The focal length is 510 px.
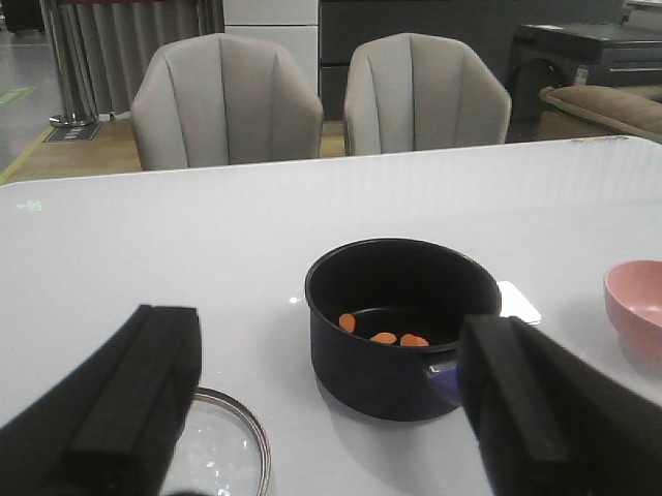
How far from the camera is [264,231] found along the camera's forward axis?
2.385ft

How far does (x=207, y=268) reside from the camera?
2.100ft

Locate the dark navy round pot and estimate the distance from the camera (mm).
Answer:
[398, 323], 531 mm

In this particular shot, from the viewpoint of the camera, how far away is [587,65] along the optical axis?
195.8 cm

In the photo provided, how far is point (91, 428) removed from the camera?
7.3 centimetres

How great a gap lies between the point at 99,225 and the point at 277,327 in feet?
1.182

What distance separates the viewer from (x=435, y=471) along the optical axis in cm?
38.4

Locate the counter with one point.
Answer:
(156, 249)

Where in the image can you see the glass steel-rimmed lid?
(226, 450)

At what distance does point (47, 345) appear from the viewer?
1.677 feet

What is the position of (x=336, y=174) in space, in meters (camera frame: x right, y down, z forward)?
(0.009, -0.093, 0.923)

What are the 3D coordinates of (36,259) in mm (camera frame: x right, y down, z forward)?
(-379, 45, 656)

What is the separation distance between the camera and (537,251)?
676 millimetres

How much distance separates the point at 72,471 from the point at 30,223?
78.4cm

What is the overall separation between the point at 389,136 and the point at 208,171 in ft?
2.197

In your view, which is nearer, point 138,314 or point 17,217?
point 138,314

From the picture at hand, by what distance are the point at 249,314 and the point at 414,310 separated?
178mm

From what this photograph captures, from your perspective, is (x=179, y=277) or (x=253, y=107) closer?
(x=179, y=277)

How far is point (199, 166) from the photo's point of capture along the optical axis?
4.567 ft

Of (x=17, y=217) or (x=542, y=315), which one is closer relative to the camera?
(x=542, y=315)
